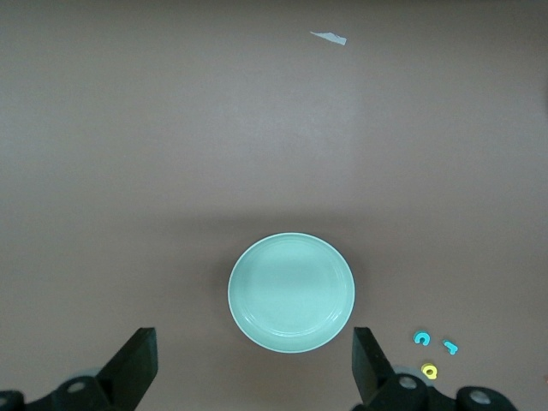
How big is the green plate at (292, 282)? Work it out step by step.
True size ≈ 19.7 cm
Edges: (228, 292), (354, 292)
Size in pixels = 354 − 228 = 126 px
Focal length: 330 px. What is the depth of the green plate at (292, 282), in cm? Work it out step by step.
Distance = focal length × true size / size in pixels = 330 × 19.7 / 126 = 51.6 cm
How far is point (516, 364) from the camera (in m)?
0.560
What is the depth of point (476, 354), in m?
0.558
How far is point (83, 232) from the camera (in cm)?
53.2
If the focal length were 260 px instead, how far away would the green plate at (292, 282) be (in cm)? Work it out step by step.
Distance = focal length × true size / size in pixels = 260 × 19.7 / 126 = 40.7 cm
